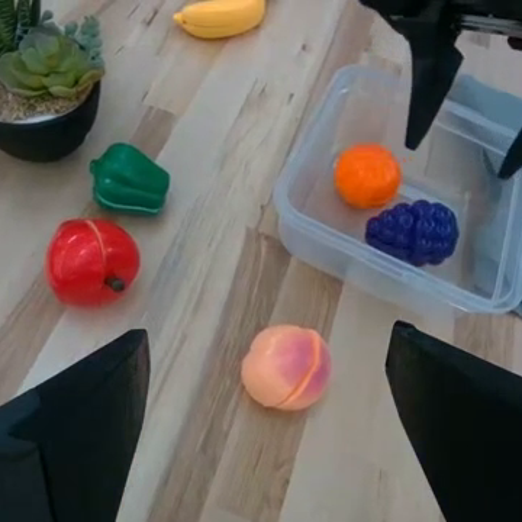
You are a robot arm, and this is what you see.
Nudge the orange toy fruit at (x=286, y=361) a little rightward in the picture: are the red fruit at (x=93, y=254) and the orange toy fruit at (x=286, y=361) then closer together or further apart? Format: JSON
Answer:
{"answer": "further apart"}
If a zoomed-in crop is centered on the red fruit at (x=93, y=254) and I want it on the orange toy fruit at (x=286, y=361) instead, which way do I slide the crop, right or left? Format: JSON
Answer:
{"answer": "right"}
